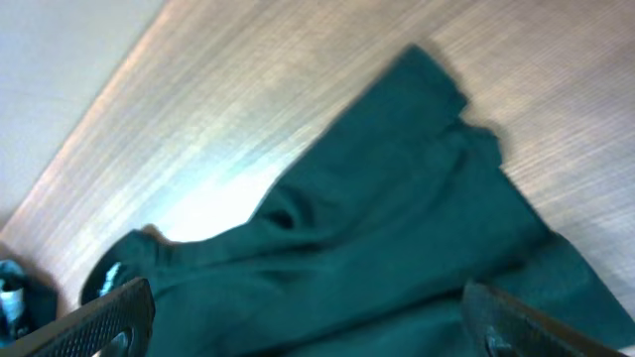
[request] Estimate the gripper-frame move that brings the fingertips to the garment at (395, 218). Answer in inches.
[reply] The fingertips will meet the garment at (395, 218) after a gripper-frame move of 2.6 in to the right, 2.9 in down and 6.4 in forward.
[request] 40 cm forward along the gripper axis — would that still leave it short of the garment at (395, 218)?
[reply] No
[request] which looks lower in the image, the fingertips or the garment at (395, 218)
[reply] In the image, the fingertips appear lower than the garment at (395, 218).
